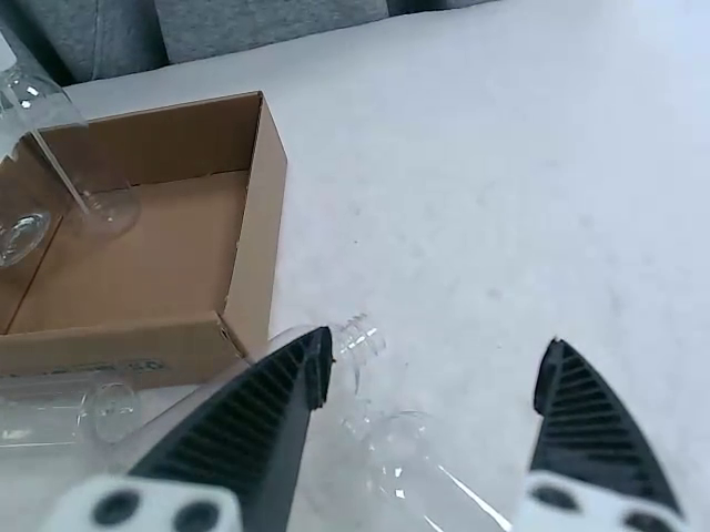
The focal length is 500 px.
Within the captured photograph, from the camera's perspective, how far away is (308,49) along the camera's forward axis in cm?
40.3

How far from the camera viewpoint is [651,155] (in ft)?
0.886

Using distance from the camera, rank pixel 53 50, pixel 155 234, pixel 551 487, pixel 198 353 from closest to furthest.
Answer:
pixel 551 487 → pixel 198 353 → pixel 155 234 → pixel 53 50

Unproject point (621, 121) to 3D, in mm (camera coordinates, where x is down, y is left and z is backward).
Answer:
(-81, -156, -289)

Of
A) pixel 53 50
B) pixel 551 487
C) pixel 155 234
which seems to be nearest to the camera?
pixel 551 487

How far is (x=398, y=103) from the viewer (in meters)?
0.337

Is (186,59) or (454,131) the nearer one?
(454,131)

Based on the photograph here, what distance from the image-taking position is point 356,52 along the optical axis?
385 millimetres

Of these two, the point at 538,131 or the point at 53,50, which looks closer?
the point at 538,131

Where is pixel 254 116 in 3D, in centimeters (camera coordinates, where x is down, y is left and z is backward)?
(-8.4, 5.4, -29.0)

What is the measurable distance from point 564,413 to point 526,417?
0.115 metres

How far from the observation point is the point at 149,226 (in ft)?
1.011

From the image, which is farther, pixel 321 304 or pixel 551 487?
pixel 321 304

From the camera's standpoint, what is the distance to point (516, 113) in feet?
1.012

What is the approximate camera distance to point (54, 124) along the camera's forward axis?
0.841 ft

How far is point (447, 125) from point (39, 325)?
0.264 metres

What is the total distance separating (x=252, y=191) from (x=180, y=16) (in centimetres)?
23.9

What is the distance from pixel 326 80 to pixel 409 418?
0.849ft

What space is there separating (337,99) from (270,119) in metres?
0.080

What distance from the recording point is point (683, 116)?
28.3 cm

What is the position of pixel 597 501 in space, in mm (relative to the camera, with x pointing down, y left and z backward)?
(35, -36, -74)

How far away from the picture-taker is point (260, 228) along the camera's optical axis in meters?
0.253

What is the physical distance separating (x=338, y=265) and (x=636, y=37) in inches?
10.01
